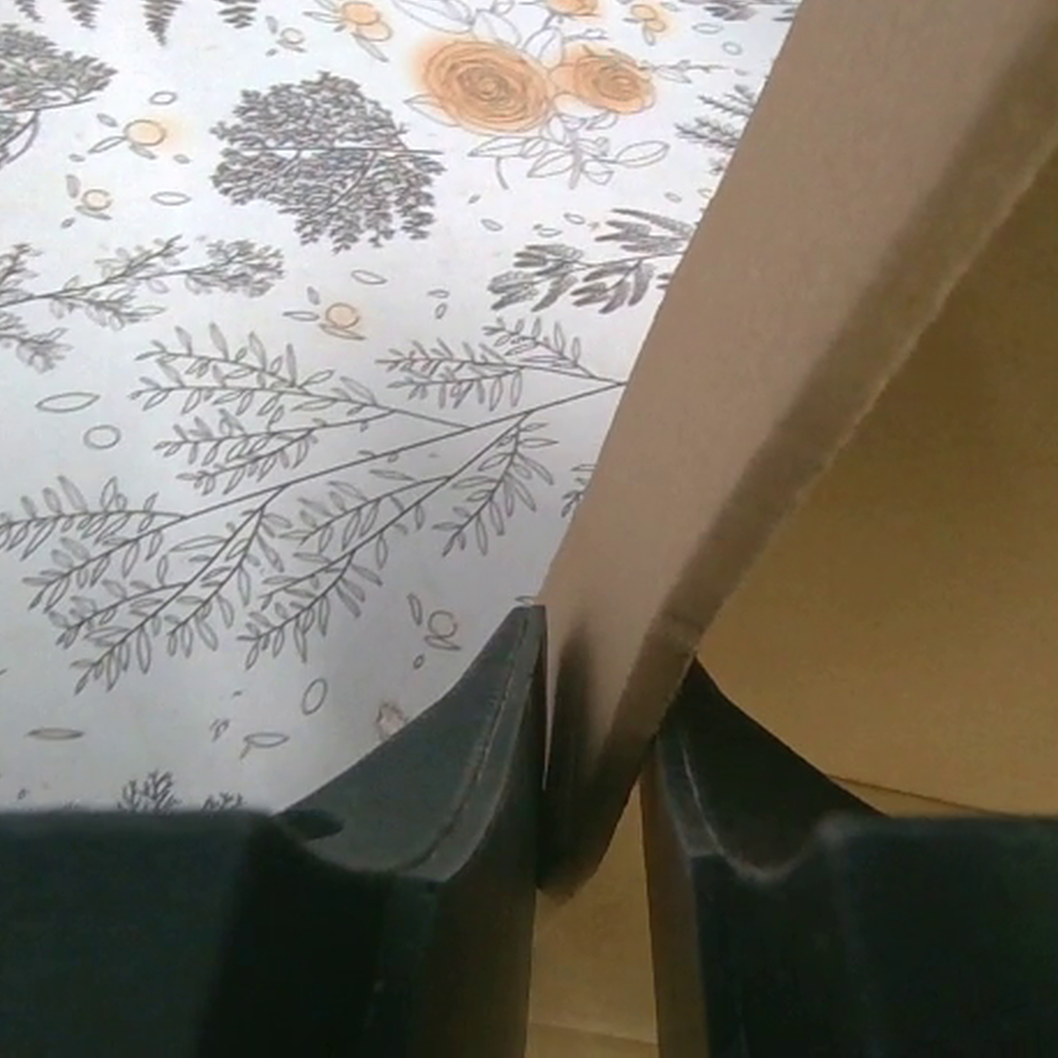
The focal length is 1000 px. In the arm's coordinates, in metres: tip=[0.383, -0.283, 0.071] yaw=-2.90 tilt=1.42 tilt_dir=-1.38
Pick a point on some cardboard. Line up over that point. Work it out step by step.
Cardboard: pixel (848, 220)
Spot straight below the gripper: (505, 761)
Offset right in the image: about -0.007 m, after correcting for the viewing angle (in raw pixels, the point is right of the landing spot)
Offset up in the image: about -0.002 m
Image right, in the arm's axes = (cos(yaw), sin(yaw)) = (cos(-2.90), sin(-2.90)) = (-0.971, -0.239)
Image up, in the arm's axes = (-sin(yaw), cos(yaw)) = (0.239, -0.971)
Move = offset right * image right + offset up * image up = -0.007 * (-0.971, -0.239) + (-0.002) * (0.239, -0.971) = (0.006, 0.004) m
Goal = tip + move = (0.383, -0.283) + (0.006, 0.004) = (0.389, -0.279) m
Length of the move = sqrt(0.006^2 + 0.004^2) = 0.007 m
Lined up already (within 0.02 m)? 0.007 < 0.02, so yes
